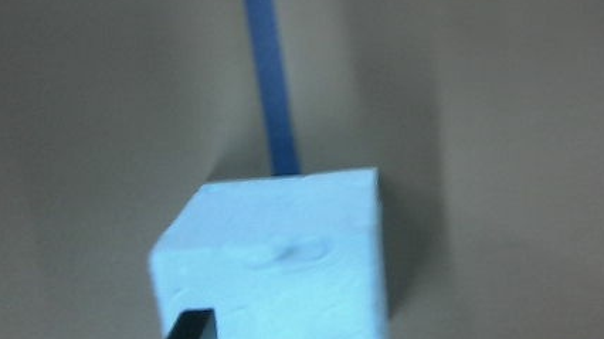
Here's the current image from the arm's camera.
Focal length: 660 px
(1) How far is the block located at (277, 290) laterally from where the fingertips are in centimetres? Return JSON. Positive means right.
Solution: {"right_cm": -3.5}
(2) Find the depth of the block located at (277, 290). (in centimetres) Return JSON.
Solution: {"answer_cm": 17.4}
